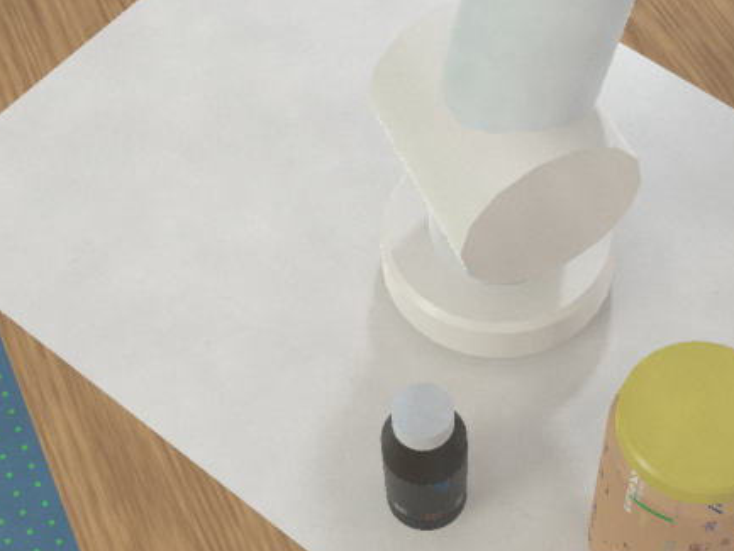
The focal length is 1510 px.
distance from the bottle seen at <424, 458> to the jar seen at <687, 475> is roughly 14.0 cm
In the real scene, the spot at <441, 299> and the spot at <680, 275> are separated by 14.7 cm, point to point.
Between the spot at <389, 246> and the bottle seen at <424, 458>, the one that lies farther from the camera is the spot at <389, 246>.
